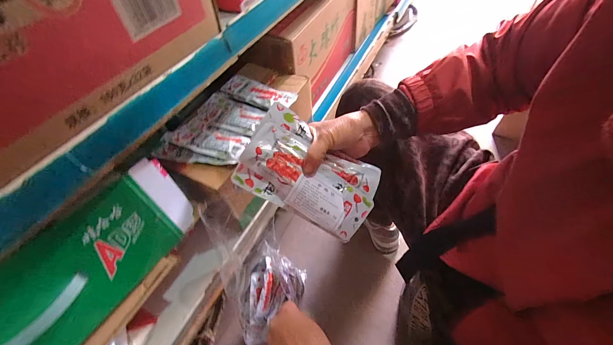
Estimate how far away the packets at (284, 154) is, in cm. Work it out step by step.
Endpoints: (250, 137), (373, 207)
Physical size: about 18.4 cm
Apparent size = sqrt((373 - 250)^2 + (207 - 137)^2) = 142 px
Focal length: about 270 px
Distance = focal length * physical size / apparent size = 270 * 18.4 / 142 = 35.0 cm
